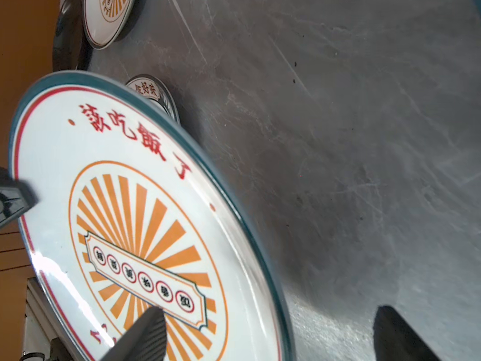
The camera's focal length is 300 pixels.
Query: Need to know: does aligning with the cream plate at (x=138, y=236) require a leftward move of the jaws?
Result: yes
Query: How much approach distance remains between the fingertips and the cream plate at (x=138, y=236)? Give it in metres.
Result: roughly 0.051m
